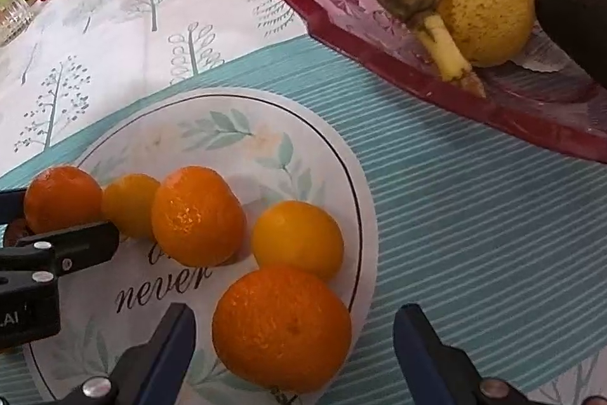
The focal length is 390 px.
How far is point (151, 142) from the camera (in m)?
0.216
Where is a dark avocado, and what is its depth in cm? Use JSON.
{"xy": [586, 9], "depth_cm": 11.9}
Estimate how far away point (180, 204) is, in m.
0.144
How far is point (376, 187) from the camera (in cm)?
16.8
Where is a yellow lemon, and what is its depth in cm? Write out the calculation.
Position in the image: (294, 233)
Opposite edges: (253, 227), (342, 247)
Span in pixels = √((342 − 253)² + (247 − 227)²) = 91 px
Real span ≈ 3.3 cm
Distance from the camera = focal length × real span ÷ span in pixels = 390 × 3.3 ÷ 91 = 14.1 cm
